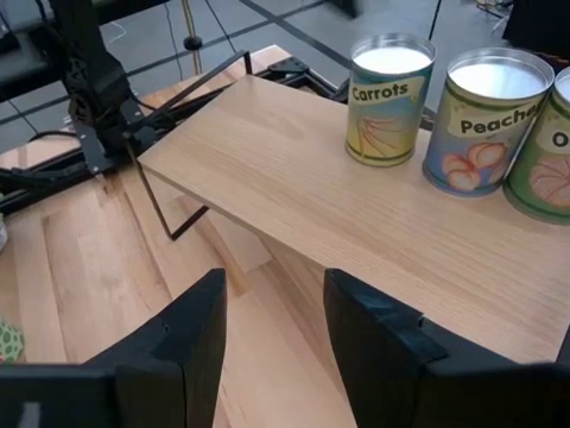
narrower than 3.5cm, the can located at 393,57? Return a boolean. False
